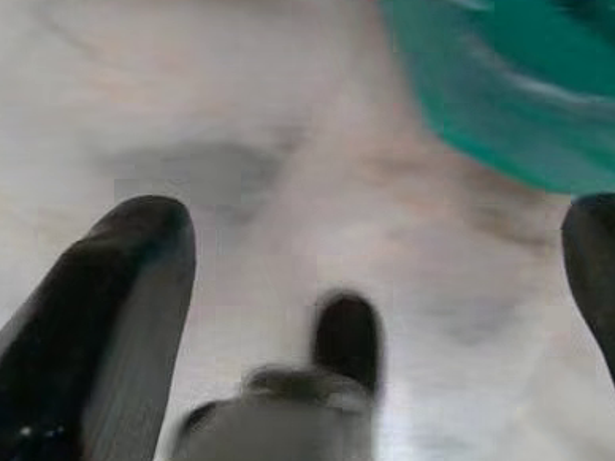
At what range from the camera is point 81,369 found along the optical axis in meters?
0.060

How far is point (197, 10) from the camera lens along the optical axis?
0.719 metres

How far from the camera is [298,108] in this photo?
0.674 metres

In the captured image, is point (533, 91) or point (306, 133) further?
point (306, 133)

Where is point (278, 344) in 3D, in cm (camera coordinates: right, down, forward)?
(-2.9, 11.1, 64.1)

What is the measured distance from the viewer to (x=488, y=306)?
25.13 inches

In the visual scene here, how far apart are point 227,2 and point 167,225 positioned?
0.686m

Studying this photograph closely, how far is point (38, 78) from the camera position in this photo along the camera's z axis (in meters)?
0.726

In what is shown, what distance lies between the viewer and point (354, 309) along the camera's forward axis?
2.080 ft

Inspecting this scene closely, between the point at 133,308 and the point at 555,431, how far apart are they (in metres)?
0.635

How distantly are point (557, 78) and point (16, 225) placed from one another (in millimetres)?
552

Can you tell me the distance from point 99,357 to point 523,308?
62.3 cm

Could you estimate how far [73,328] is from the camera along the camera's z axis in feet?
0.207

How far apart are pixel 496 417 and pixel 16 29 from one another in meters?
0.680

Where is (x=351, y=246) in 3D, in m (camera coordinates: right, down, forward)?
(0.043, 0.015, 0.649)

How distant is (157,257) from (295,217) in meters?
0.575

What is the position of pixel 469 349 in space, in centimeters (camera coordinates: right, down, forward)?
(15.6, 11.4, 63.4)

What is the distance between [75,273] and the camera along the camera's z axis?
0.071m

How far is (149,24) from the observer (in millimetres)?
723
